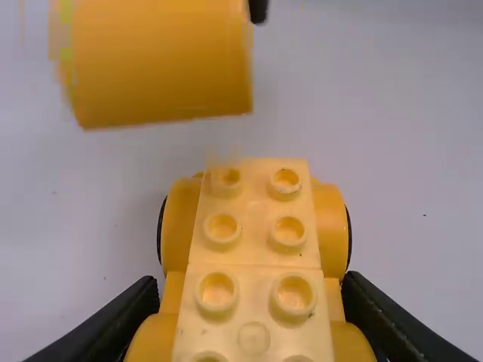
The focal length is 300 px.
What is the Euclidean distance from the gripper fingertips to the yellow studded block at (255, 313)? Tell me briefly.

3.4 cm from the fingertips.

